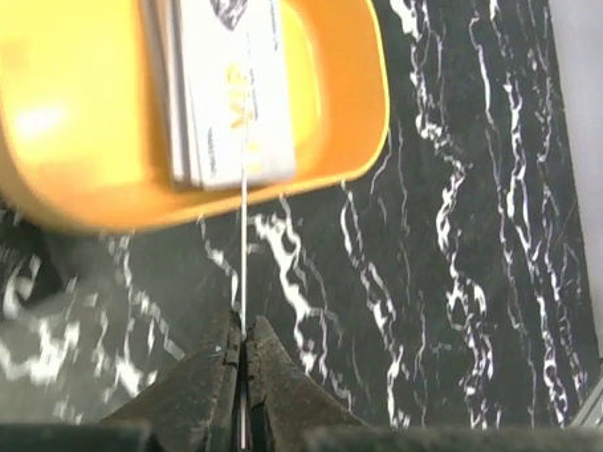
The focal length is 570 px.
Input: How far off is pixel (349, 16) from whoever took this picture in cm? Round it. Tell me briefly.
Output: It's about 29 centimetres away.
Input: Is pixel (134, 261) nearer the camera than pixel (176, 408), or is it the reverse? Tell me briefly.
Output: Pixel (176, 408) is closest.
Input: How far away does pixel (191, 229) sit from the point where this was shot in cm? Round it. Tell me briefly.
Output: Its depth is about 26 centimetres.
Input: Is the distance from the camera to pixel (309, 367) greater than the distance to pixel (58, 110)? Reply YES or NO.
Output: YES
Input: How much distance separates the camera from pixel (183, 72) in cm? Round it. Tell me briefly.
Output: 23 centimetres, roughly.
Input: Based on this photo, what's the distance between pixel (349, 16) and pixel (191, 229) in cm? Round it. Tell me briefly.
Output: That's roughly 13 centimetres.
